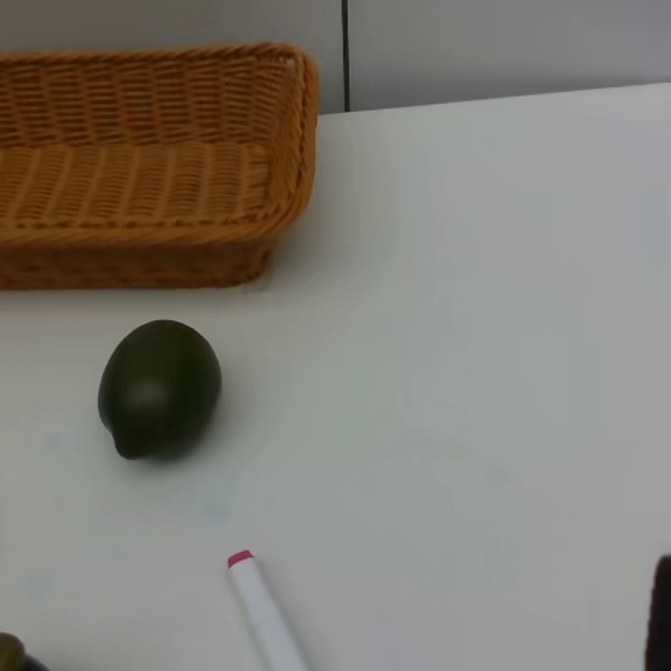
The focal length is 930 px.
Which side of the photo is the lime not on, right or left?
Answer:
right
Would swinging the camera left bring the lime closer to the middle of the image?
Answer:
yes
Which one would leave more free room on a small plate if set down on it, the lime or the tan basket located at (60,255)?
Answer:
the lime
